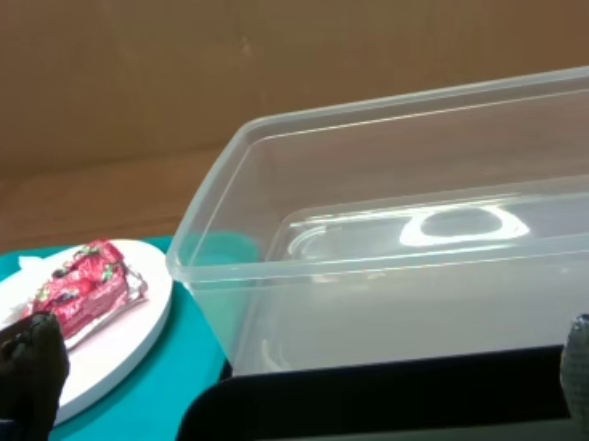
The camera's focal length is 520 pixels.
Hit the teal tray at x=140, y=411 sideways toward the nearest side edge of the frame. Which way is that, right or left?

left

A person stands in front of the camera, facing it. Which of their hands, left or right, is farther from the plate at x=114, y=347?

left

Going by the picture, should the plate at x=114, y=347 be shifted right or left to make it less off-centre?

right

